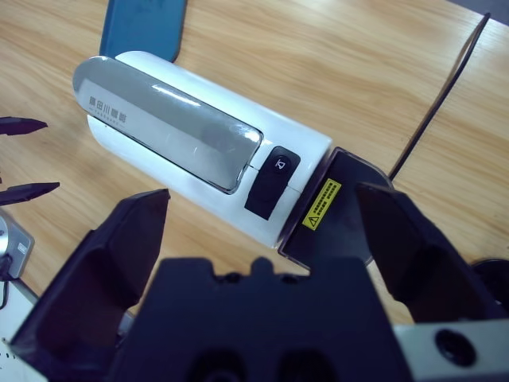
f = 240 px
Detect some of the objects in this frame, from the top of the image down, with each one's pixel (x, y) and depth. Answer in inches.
- blue phone case: [155, 27]; 17.2 in
- white coffee machine: [248, 164]; 6.2 in

